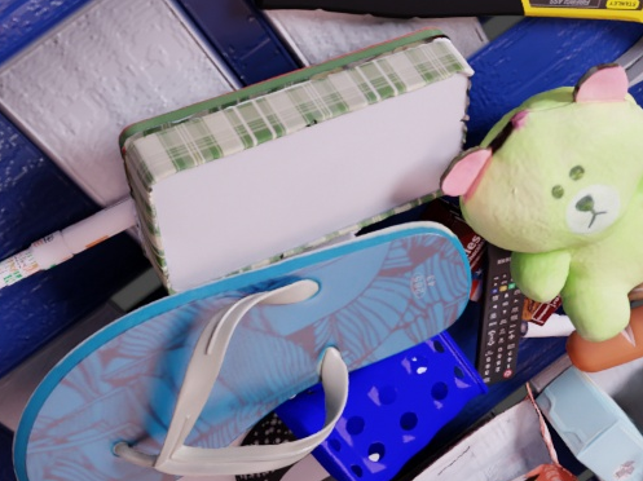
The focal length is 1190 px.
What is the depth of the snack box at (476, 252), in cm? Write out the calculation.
Edges: (432, 201), (566, 322)
Real size ≈ 13.2 cm
Size in the image = √((566 − 432)² + (322 − 201)²) = 181 px
Depth = focal length × real size / size in the image = 1190 × 13.2 / 181 = 86.8 cm
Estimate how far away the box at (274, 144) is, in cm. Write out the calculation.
Edges: (137, 213), (468, 103)
Real size ≈ 20.6 cm
Size in the image = √((468 − 137)² + (213 − 103)²) = 349 px
Depth = focal length × real size / size in the image = 1190 × 20.6 / 349 = 70.2 cm
